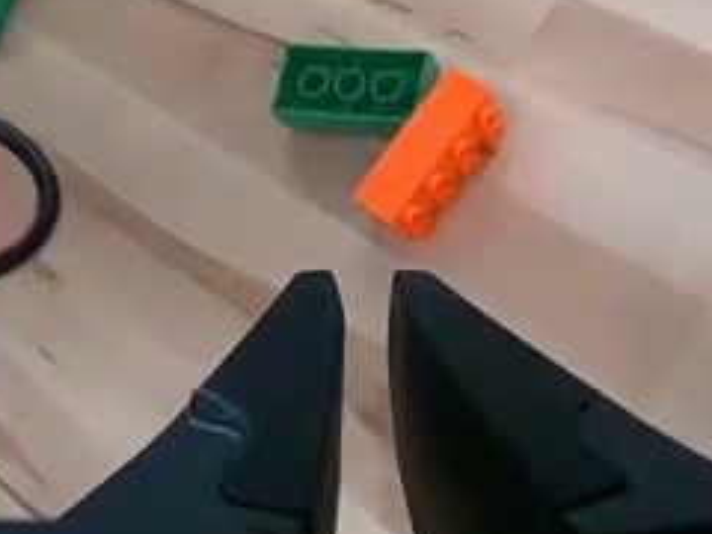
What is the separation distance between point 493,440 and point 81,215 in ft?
1.298

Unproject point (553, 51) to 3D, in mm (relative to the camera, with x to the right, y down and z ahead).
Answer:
(80, -88, 394)

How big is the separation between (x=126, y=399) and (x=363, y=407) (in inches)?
4.12

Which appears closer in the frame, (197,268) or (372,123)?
(372,123)

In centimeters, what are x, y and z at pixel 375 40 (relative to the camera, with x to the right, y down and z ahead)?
(0.8, -10.0, 41.9)

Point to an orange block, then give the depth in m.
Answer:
(428,146), 0.367 m

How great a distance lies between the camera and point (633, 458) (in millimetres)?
69

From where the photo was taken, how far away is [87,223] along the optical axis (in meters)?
0.440

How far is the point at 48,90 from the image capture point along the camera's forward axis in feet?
1.523

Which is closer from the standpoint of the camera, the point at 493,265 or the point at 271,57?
the point at 493,265

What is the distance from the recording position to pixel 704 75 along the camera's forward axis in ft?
1.231

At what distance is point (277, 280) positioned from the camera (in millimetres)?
406

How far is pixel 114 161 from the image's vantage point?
1.456ft

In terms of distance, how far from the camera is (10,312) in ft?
1.447

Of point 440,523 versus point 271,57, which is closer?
point 440,523

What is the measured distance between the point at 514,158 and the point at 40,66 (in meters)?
0.243

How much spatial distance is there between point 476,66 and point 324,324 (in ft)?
1.079

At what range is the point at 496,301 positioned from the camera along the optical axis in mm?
379
